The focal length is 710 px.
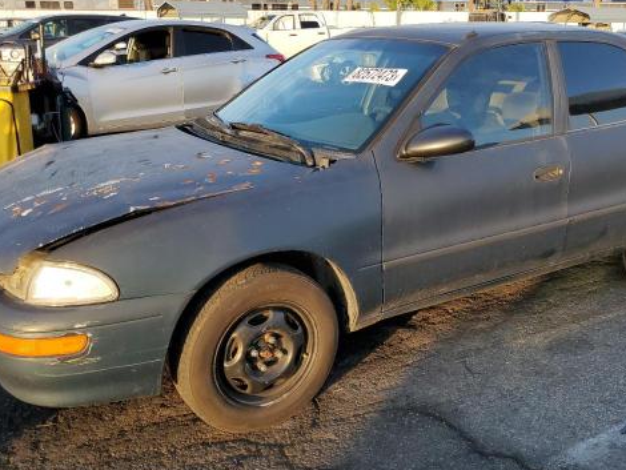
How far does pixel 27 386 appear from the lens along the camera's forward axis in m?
2.65

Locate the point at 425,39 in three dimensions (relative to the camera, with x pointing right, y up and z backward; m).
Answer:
(0.59, 1.03, -3.64)

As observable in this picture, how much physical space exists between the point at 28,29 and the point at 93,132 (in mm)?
8491

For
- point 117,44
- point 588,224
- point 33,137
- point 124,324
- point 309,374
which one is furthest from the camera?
point 117,44

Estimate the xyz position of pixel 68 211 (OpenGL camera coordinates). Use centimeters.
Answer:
(-94, 9, -279)

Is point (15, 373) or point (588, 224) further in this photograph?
point (588, 224)

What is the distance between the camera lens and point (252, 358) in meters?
2.94

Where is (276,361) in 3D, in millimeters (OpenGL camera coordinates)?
(-152, -530, -3011)

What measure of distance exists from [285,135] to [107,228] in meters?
1.12

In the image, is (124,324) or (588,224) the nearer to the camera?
(124,324)

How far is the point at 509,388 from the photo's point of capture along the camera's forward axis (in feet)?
10.8

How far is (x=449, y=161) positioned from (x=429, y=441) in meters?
1.26

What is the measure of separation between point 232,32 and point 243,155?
655cm

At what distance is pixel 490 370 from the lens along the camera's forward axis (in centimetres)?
346

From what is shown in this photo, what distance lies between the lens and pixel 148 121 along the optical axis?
28.1 ft

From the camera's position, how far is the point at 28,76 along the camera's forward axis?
653 centimetres

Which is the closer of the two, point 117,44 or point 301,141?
point 301,141

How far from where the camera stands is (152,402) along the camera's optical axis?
326cm

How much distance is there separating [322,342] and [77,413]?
1.11 meters

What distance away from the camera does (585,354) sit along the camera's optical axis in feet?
11.8

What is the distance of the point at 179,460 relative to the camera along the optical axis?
2.84 m

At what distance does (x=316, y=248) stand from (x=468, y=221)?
86 cm

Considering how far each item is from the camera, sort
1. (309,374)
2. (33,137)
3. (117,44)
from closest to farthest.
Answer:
(309,374) → (33,137) → (117,44)
